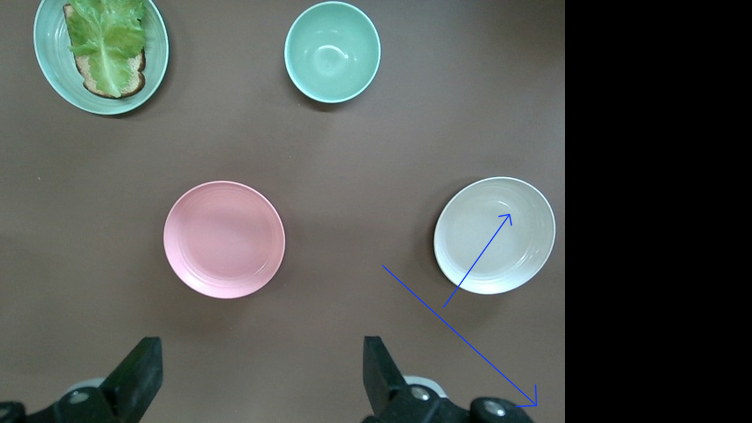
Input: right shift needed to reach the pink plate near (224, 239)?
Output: no
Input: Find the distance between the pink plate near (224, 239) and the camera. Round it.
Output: 58 centimeters
